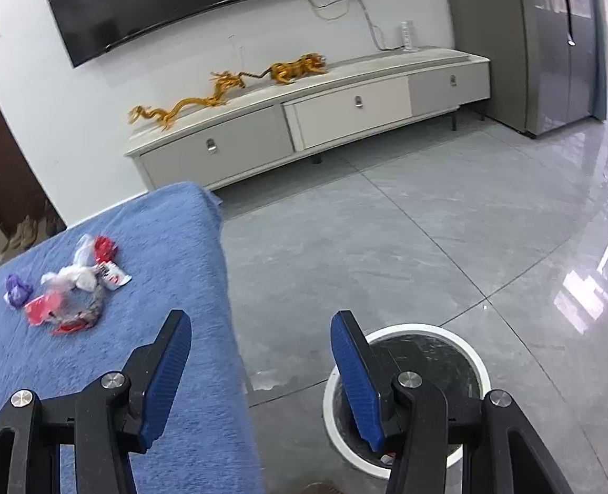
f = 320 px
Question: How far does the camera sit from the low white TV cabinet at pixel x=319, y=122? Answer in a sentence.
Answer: Seen from the camera, the low white TV cabinet at pixel x=319, y=122 lies at a depth of 50.1 inches.

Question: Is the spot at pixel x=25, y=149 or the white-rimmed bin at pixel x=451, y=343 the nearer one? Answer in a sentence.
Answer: Comparing the spot at pixel x=25, y=149 with the white-rimmed bin at pixel x=451, y=343, the nearer to the camera is the white-rimmed bin at pixel x=451, y=343.

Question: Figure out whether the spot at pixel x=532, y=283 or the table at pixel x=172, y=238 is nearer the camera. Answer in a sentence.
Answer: In this photo, of the table at pixel x=172, y=238 and the spot at pixel x=532, y=283, the one closer to the camera is the table at pixel x=172, y=238.

